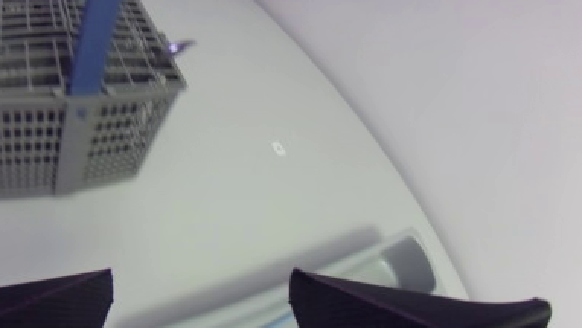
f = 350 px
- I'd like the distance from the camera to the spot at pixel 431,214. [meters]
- 0.602 meters
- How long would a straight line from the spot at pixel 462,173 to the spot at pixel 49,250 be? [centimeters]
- 59.6 centimeters
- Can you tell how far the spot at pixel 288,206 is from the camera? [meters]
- 0.391 meters
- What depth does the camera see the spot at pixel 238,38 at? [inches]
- 22.8 inches
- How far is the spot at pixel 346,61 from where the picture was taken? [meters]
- 0.666 meters
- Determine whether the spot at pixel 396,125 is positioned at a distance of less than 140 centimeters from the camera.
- yep
